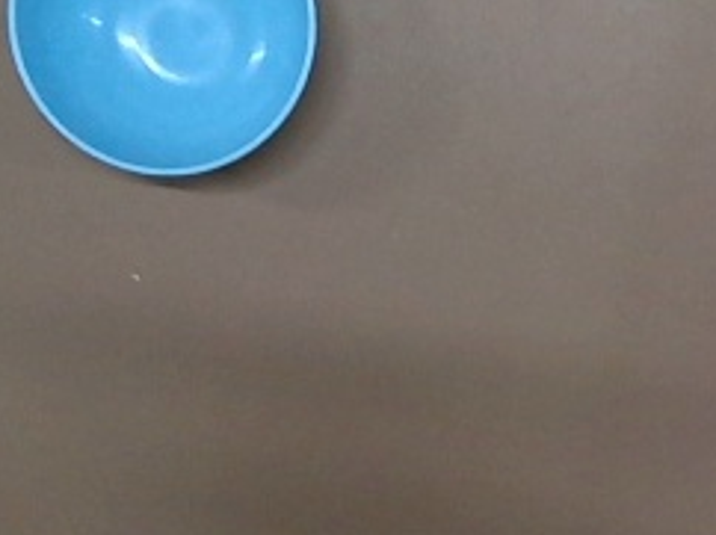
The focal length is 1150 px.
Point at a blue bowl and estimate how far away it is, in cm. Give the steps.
Location: (164, 28)
Edge pixels: (10, 20), (315, 20)
Apparent size = 315 − 10 = 305 px
Physical size ≈ 13.4 cm
Distance = focal length × physical size / apparent size = 1150 × 13.4 / 305 = 50.5 cm
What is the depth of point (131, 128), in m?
0.54
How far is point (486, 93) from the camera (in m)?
0.56
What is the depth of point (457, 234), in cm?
57.2
